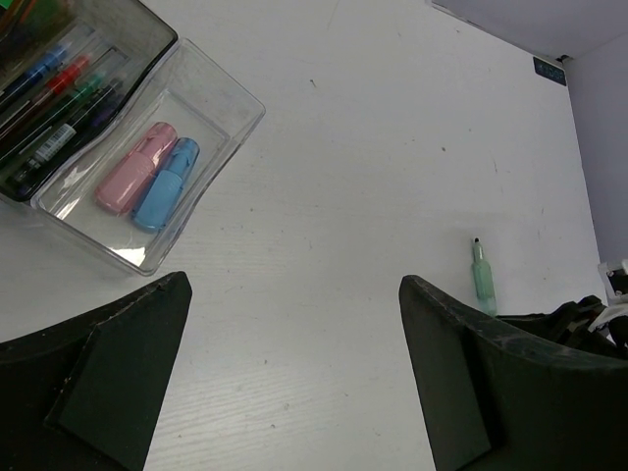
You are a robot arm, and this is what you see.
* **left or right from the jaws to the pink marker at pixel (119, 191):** left
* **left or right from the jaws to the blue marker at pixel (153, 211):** left
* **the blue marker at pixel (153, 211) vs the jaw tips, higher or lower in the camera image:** higher
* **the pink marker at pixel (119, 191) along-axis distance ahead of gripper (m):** 0.127
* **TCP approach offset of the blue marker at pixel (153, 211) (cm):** 12.3
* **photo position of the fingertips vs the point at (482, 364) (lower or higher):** higher
